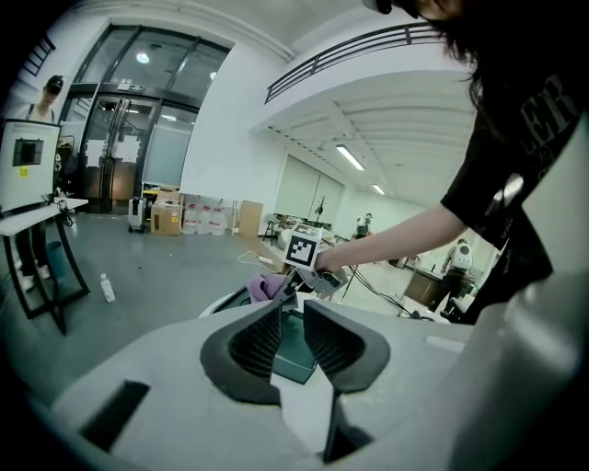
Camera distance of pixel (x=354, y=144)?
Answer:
2.62 metres.
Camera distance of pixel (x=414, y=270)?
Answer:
2.21 metres.
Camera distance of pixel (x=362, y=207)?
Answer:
5.12 metres.
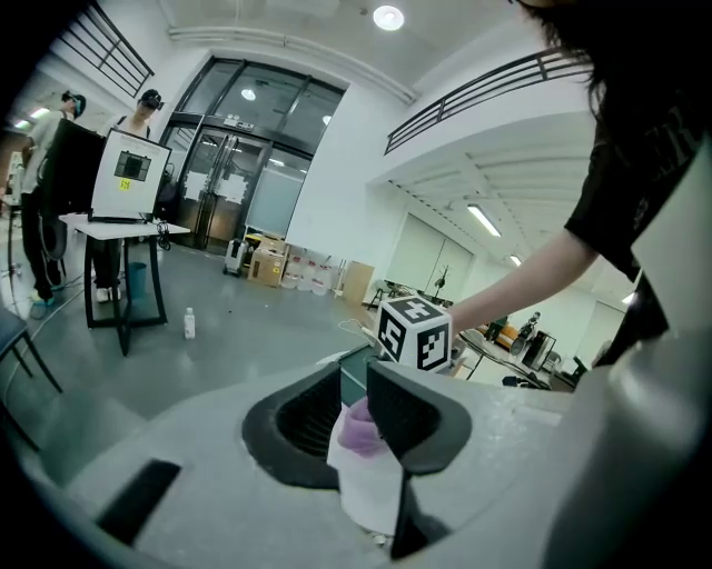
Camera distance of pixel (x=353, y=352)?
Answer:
0.39 metres.
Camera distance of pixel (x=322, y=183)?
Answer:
2.94 metres.
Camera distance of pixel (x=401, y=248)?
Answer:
4.01 metres.
